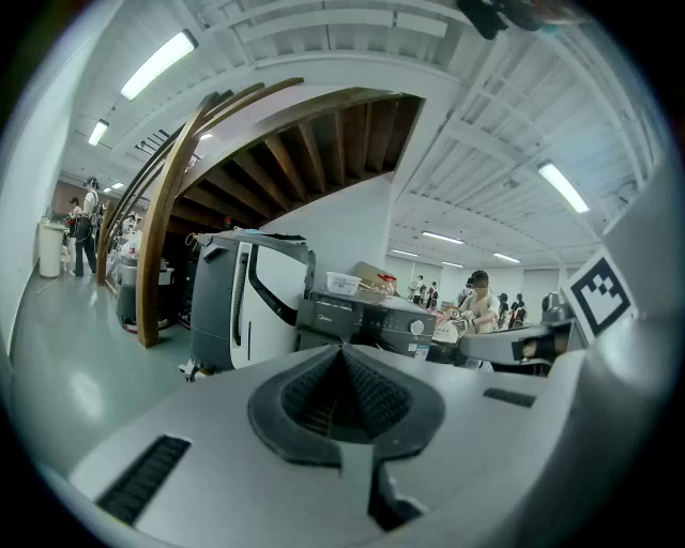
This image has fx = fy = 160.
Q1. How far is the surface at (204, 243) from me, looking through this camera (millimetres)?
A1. Approximately 755 millimetres

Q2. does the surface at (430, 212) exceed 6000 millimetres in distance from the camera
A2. No

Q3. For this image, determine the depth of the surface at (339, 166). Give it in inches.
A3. Approximately 62.6 inches

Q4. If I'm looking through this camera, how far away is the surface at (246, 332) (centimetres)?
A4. Approximately 77.6 centimetres

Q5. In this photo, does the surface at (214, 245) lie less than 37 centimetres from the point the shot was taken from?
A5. No

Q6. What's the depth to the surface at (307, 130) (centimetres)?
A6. Approximately 102.3 centimetres

